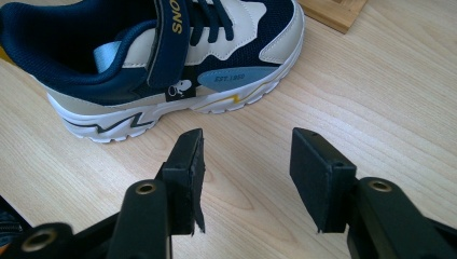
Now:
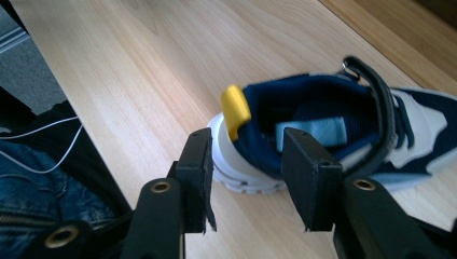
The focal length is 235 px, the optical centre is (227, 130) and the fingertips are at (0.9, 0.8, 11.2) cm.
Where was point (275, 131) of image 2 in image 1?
[94, 58]
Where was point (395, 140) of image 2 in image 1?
[205, 32]
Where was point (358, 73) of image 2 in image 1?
out of view
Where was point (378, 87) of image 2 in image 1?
out of view
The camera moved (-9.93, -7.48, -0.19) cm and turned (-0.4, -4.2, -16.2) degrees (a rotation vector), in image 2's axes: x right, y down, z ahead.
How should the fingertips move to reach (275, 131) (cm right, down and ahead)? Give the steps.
Same point in image 1: (94, 58)
Lens distortion: small
With the camera's turn undone = (94, 58) rotated by (0.4, 4.2, 16.2) degrees = (140, 28)
Disparity in x = 140 - 275 = -135 px
Pixels from centre = 140 - 227 = -87 px
Depth = (focal length × move right - pixels from centre × move ahead) / disparity = (235 × (-9.93) - (-87) × (-0.19)) / (-135) = (-2333.55 - 16.53) / (-135) = -2350.08 / (-135) = 17.4 cm
Right of the camera = (x - centre x) × depth / focal length = (275 - 227) × 17.4 / 235 = 3.6 cm
Down from the camera = (y - centre y) × depth / focal length = (131 - 130) × 17.4 / 235 = 0.1 cm
Offset = (right, down, depth) - fingertips = (3.6, 0.1, 17.4) - (0.9, 0.8, 11.2) = (2.7, -0.7, 6.2) cm
If I closed now, would that point be between the fingertips? no
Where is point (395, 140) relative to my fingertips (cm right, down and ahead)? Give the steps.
Same point in image 1: (205, 32)
Lens distortion: small
With the camera's turn undone = (205, 32) rotated by (0.4, 4.2, 16.2) degrees = (251, 30)
Disparity in x = 251 - 395 = -144 px
Pixels from centre = 251 - 227 = 24 px
Depth = (focal length × move right - pixels from centre × move ahead) / disparity = (235 × (-9.93) - 24 × (-0.19)) / (-144) = (-2333.55 - (-4.56)) / (-144) = -2328.99 / (-144) = 16.2 cm
Right of the camera = (x - centre x) × depth / focal length = (395 - 227) × 16.2 / 235 = 11.6 cm
Down from the camera = (y - centre y) × depth / focal length = (140 - 130) × 16.2 / 235 = 0.7 cm
Offset = (right, down, depth) - fingertips = (11.6, 0.7, 16.2) - (0.9, 0.8, 11.2) = (10.7, -0.1, 5.0) cm
If I closed now, would that point be between the fingertips? no
